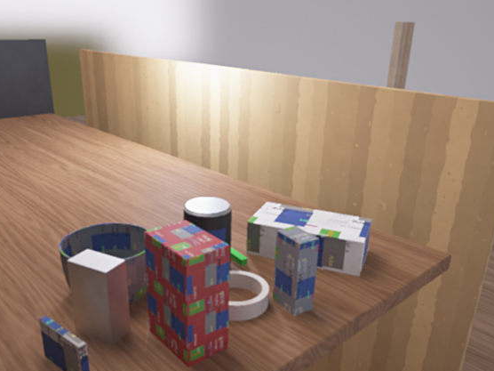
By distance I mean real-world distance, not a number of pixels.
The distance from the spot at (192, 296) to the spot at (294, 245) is 16.7 centimeters.
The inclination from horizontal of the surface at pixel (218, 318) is 90 degrees.
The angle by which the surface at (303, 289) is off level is 90 degrees.
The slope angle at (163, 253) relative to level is 90 degrees.
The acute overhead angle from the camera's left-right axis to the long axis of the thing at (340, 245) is 21 degrees.
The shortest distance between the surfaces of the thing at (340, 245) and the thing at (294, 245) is 9.2 centimeters.
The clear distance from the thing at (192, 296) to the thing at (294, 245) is 11.4 centimeters.
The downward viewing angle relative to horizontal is 19 degrees.
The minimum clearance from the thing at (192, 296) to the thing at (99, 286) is 2.4 centimeters.
